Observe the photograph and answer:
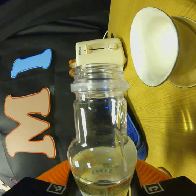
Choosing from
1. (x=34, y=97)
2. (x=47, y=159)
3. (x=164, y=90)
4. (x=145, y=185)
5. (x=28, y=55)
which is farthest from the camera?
(x=28, y=55)

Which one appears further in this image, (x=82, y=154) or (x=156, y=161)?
(x=156, y=161)

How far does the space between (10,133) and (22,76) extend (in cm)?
34.7

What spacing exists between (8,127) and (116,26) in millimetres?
721

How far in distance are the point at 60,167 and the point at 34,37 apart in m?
0.836

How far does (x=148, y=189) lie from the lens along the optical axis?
5.0 cm

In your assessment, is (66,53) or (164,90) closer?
(164,90)

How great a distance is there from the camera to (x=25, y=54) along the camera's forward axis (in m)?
0.551

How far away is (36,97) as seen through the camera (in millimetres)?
478

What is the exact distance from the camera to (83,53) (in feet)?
1.002

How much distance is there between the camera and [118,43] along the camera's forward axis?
1.013 ft

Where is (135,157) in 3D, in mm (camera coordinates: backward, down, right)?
(-83, 59, 33)

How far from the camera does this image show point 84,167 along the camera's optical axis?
7.5 cm

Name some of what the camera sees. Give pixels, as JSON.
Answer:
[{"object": "open teacup", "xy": [154, 46]}, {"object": "clear glass water bottle", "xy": [100, 121]}]

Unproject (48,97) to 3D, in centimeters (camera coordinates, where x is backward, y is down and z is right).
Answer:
(-48.0, -0.9, -22.7)

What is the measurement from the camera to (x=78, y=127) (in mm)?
85

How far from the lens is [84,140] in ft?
0.272

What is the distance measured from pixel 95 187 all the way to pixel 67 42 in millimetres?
671
